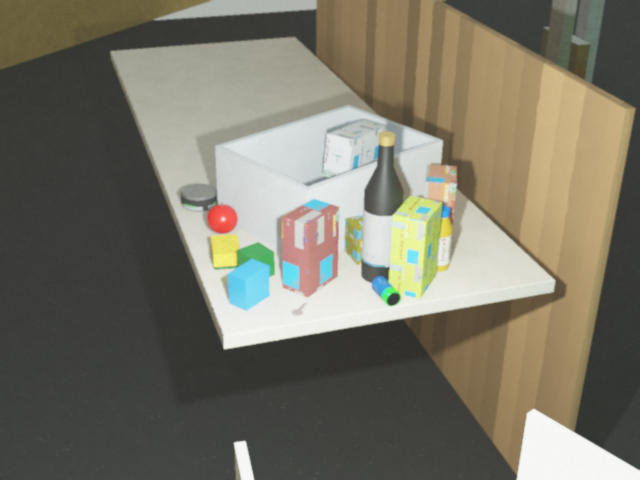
Input: i need the depth for the bottle seen at [380, 211]
Measure in metres. No need to be exact.
Output: About 1.7 m from the camera.
Input: Judging by depth only, is the box seen at [351, 147] nearer to the viewer than the block seen at [249, 284]?
Output: Nope
Input: Check the photo: how much farther is the surface at [498, 75] than the surface at [310, 198], in metres? No need to be exact.
Output: Roughly 0.3 m.
Input: Please identify which of the surface at [229, 184] and the surface at [59, 443] is nearest the camera.
Output: the surface at [229, 184]
Input: Distance, the block seen at [249, 284] to the surface at [299, 175], in metres? No need to be exact.
Output: roughly 0.5 m
Input: What depth does the camera see the surface at [470, 213] at, in metres? No need to be exact.
Output: 2.0 m.
Input: What's the distance to the surface at [299, 175] from the camera position, in metres? No need to be exact.
Output: Looks like 2.1 m.
Input: Give me the range from the camera to the surface at [308, 81]. Measure in metres. No need to be exact.
Output: Roughly 2.9 m.
